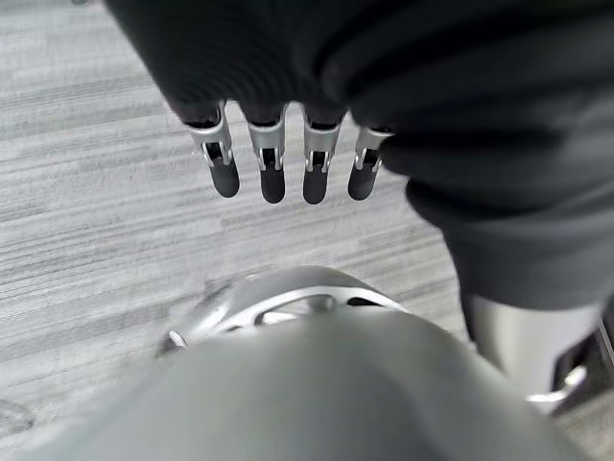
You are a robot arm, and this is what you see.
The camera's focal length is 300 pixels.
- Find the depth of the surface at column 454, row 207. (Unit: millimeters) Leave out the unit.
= 101
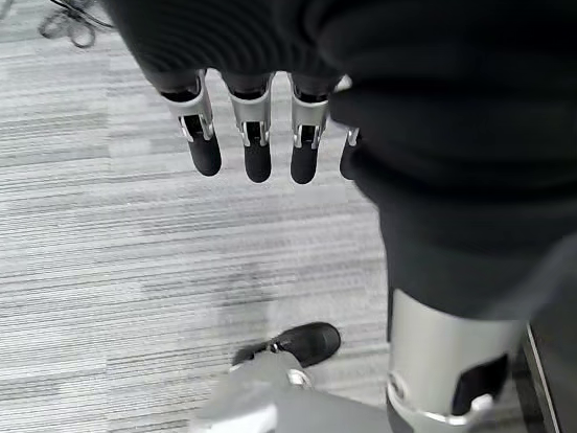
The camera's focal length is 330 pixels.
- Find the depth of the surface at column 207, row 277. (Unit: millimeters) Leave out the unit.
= 578
